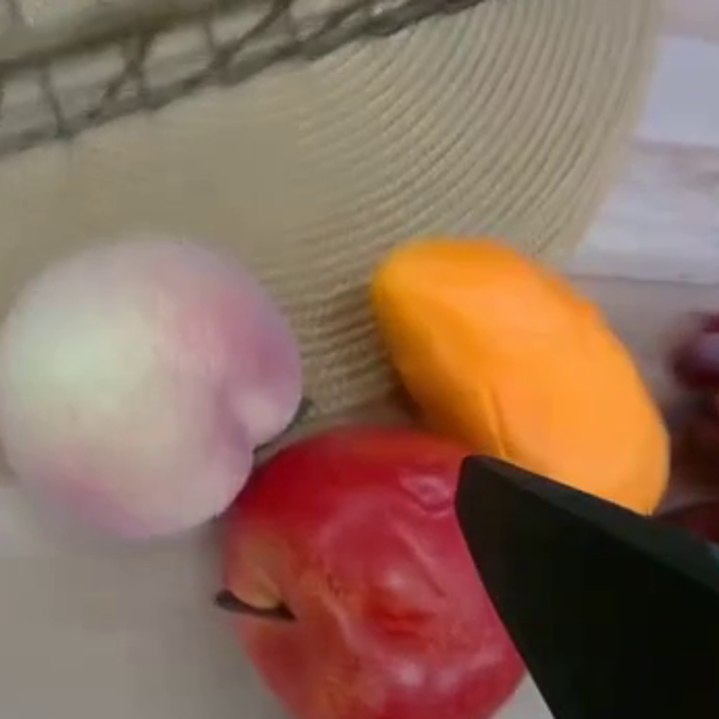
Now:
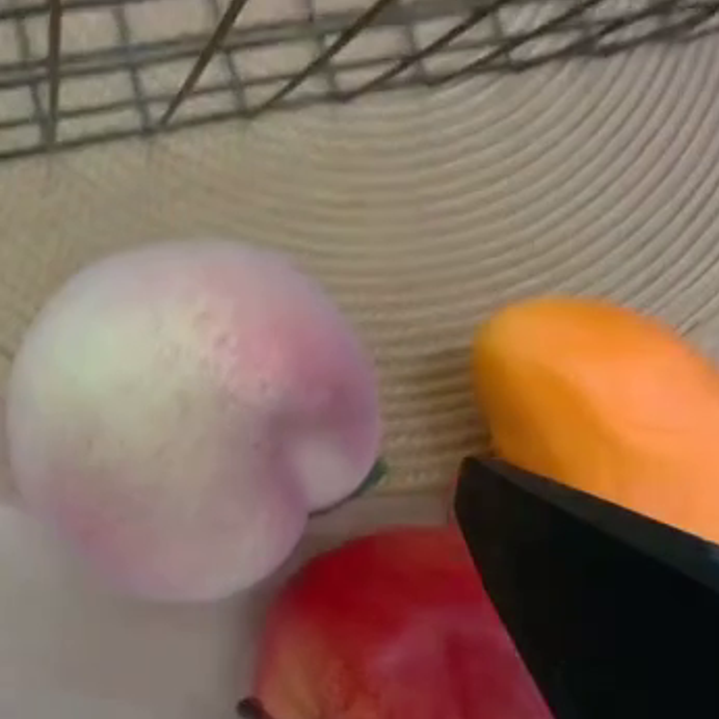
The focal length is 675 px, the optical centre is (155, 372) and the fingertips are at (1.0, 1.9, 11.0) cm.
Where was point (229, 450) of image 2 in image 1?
[186, 414]
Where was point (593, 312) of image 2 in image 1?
[462, 247]
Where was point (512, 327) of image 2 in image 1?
[401, 270]
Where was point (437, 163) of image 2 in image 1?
[323, 126]
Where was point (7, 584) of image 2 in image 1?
[9, 549]
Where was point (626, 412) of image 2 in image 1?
[494, 328]
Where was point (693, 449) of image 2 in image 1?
[545, 349]
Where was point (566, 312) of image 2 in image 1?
[441, 250]
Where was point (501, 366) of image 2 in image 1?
[394, 302]
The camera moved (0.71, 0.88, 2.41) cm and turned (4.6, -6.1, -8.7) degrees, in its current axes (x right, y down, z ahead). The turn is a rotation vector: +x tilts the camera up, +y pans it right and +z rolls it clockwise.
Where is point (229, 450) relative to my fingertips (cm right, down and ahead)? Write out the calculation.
Same point in image 1: (186, 414)
Lens distortion: small
Without the rotation = (186, 414) rotated by (-4.6, 6.1, 8.7) degrees = (248, 479)
Shift in y = 479 - 450 = 29 px
Pixels from centre = 479 - 372 = 107 px
Depth = (focal length · move down - pixels from centre · move ahead) / shift = (675 · 0.88 - 107 · 2.41) / 29 = (594 - 257.87) / 29 = 336.13 / 29 = 11.6 cm
Right of the camera = (x - centre x) · depth / focal length = (229 - 155) · 11.6 / 675 = 1.3 cm
Down from the camera = (y - centre y) · depth / focal length = (450 - 372) · 11.6 / 675 = 1.3 cm
Offset = (right, down, depth) - fingertips = (1.3, 1.3, 11.6) - (1.0, 1.9, 11.0) = (0.3, -0.6, 0.6) cm
If I closed now, would that point be between the fingertips? maybe
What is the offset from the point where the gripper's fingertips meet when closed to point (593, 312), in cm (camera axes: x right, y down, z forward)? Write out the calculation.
Same point in image 1: (462, 247)
Lens distortion: small
Without the rotation = (462, 247) rotated by (-4.6, 6.1, 8.7) degrees = (562, 352)
Shift in y = 352 - 312 = 40 px
Pixels from centre = 352 - 372 = -20 px
Depth = (focal length · move down - pixels from centre · move ahead) / shift = (675 · 0.88 - (-20) · 2.41) / 40 = (594 - (-48.2)) / 40 = 642.2 / 40 = 16.1 cm
Right of the camera ≈ 10.6 cm
Down from the camera ≈ -1.5 cm
Offset = (right, down, depth) - fingertips = (10.6, -1.5, 16.1) - (1.0, 1.9, 11.0) = (9.6, -3.4, 5.1) cm
If I closed now, would that point be between the fingertips? no
